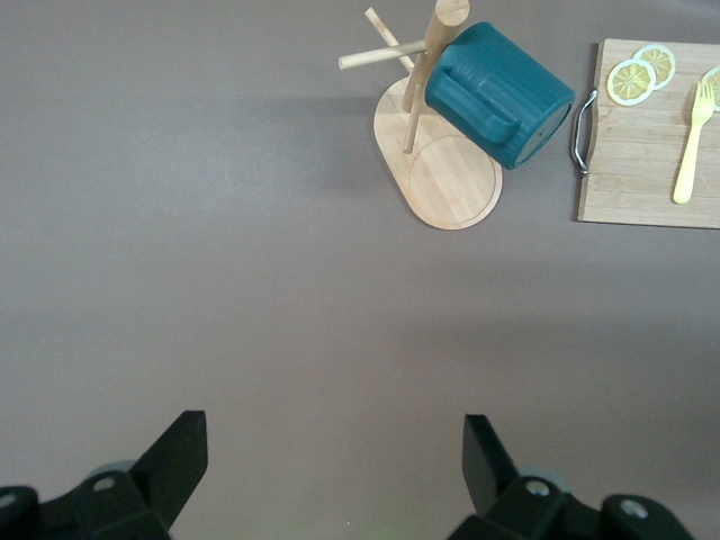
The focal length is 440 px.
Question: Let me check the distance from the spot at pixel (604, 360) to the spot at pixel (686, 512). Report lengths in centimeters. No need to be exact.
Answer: 29 centimetres.

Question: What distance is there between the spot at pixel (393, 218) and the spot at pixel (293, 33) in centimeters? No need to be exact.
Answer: 28 centimetres.

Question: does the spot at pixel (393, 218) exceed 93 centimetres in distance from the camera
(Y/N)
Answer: N.

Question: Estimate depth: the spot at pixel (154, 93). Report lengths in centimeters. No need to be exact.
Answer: 59 centimetres.

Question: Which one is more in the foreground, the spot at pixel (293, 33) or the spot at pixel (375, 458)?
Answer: The spot at pixel (293, 33).

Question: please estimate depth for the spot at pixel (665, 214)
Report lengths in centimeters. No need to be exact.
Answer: 60 centimetres.

